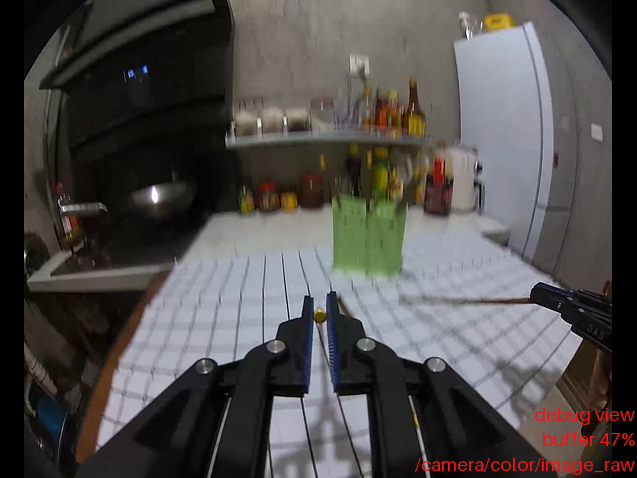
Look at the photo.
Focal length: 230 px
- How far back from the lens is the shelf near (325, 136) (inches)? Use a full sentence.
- From where the picture was taken, the shelf near (325, 136) is about 27.6 inches away.
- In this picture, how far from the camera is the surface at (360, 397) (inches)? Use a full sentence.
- From the viewpoint of this photo, the surface at (360, 397) is 8.1 inches away.
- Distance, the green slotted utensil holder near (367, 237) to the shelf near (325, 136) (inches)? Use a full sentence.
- The Euclidean distance from the green slotted utensil holder near (367, 237) to the shelf near (325, 136) measures 18.2 inches.
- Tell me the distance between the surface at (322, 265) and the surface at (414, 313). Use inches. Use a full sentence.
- The vector from the surface at (322, 265) to the surface at (414, 313) has a length of 8.6 inches.
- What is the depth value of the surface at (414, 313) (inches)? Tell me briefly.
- The surface at (414, 313) is at a depth of 12.9 inches.
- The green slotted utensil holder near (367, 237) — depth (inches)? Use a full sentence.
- Along the camera's viewing axis, the green slotted utensil holder near (367, 237) is 16.2 inches out.
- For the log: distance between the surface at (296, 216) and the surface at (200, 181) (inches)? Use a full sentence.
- The Euclidean distance from the surface at (296, 216) to the surface at (200, 181) measures 16.5 inches.
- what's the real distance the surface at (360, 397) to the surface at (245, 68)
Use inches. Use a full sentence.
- From the surface at (360, 397) to the surface at (245, 68) it is 40.0 inches.
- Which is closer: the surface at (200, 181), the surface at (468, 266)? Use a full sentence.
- Of the surface at (200, 181) and the surface at (468, 266), nearest the camera position is the surface at (468, 266).
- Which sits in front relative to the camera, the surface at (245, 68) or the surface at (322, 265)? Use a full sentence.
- Looking at the surface at (245, 68) and the surface at (322, 265), the camera sits closer to the surface at (322, 265).
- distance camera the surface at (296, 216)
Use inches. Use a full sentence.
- The surface at (296, 216) has a depth from the camera of 31.7 inches.
